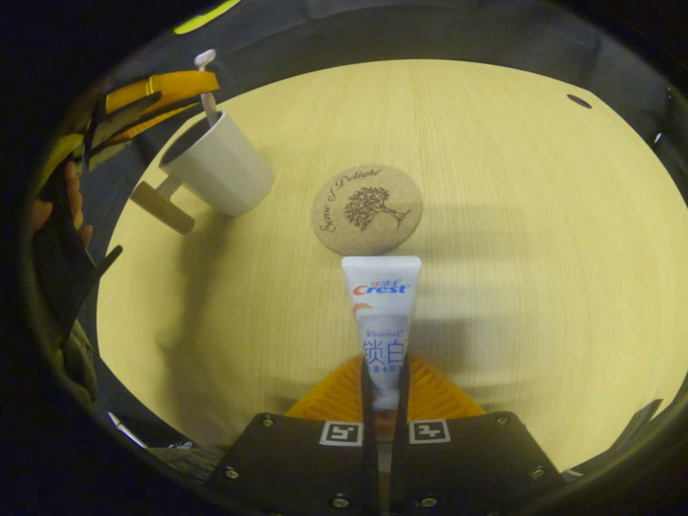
What depth does the camera see pixel 533,348 at, in millimetres? -> about 100 mm
distance from the round cork coaster located at 367,209 to the white cup located at 223,169, in millimetres? -> about 116 mm
what is distance of the white cup located at 223,169 to the camera
I need it in millimetres. -> about 155 mm
Which is nearer to the camera, would you say: the white toothpaste tube located at 384,307 or pixel 420,160? -> the white toothpaste tube located at 384,307
How far off is pixel 209,358 from whoever took this picture, in millimetres? -> about 163 mm
Estimate the real-world distance between pixel 551,155 and the desktop located at 540,233. I need it in millimetres. -> about 106 mm
Depth reading at the round cork coaster located at 367,209, in millimetres? -> about 157 mm
What's the 3D distance pixel 417,141 to the white toothpaste tube located at 384,307, in millimetres? -> about 163 mm
